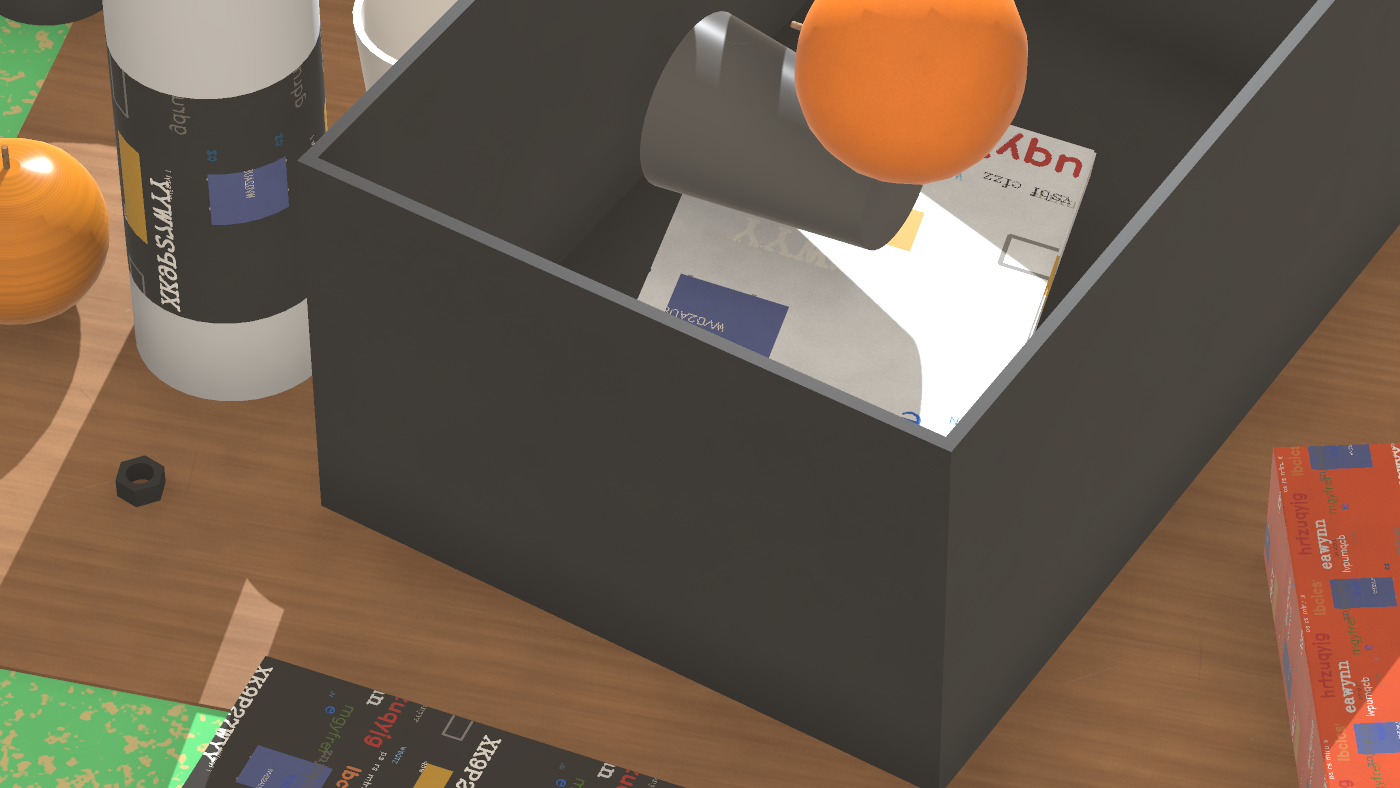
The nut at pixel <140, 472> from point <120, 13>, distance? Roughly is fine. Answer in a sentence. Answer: The direct distance between the nut at pixel <140, 472> and point <120, 13> works out to 0.2 m.
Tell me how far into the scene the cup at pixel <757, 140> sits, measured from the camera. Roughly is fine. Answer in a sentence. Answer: From the lens, the cup at pixel <757, 140> is about 2.2 m away.
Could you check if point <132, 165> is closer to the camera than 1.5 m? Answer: no
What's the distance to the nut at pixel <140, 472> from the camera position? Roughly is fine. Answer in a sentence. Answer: The estimated depth of the nut at pixel <140, 472> from the camera is 2.2 m.
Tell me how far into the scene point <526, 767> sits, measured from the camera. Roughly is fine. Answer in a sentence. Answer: In camera coordinates, point <526, 767> has a depth of 2.1 m.
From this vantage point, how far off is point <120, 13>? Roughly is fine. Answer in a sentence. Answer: From the lens, point <120, 13> is about 2.1 m away.
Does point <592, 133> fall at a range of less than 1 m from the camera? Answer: no
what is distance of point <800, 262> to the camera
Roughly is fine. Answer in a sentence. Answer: From the lens, point <800, 262> is about 2.2 m away.
